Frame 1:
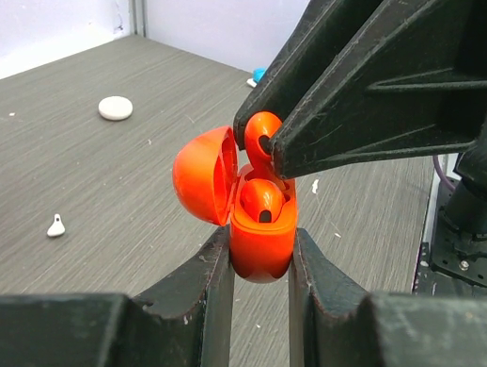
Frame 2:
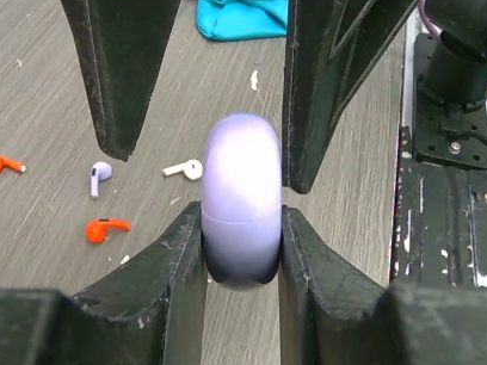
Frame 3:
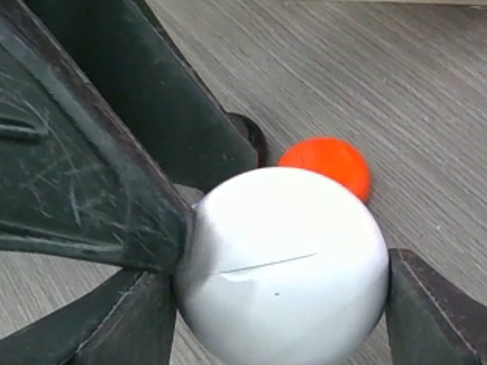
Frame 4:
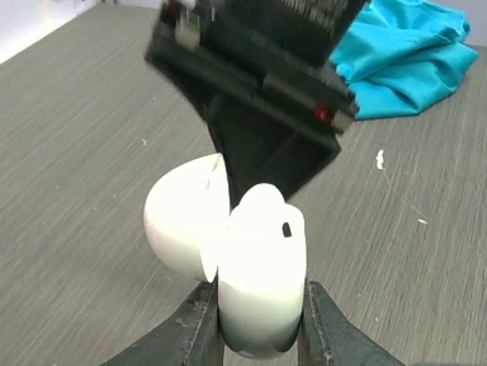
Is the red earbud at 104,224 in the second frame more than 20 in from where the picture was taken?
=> no
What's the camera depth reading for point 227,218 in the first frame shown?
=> approx. 4.4 in
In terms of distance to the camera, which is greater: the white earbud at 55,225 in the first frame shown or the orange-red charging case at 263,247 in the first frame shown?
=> the white earbud
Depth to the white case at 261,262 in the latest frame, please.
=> approx. 4.3 in
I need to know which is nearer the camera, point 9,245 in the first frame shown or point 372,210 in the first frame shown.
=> point 9,245 in the first frame shown
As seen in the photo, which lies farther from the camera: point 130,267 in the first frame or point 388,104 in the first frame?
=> point 130,267 in the first frame
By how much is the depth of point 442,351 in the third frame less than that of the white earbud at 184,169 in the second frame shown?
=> 12.1 in
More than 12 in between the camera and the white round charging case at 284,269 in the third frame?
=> no
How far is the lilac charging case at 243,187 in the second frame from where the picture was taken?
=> approx. 4.4 in
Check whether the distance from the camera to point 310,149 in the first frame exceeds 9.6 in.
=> no
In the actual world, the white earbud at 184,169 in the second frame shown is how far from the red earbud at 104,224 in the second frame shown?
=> approx. 3.2 in
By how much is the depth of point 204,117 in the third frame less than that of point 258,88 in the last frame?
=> 2.2 in
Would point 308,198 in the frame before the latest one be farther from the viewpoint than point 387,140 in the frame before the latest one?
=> no
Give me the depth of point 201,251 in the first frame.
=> approx. 4.5 in
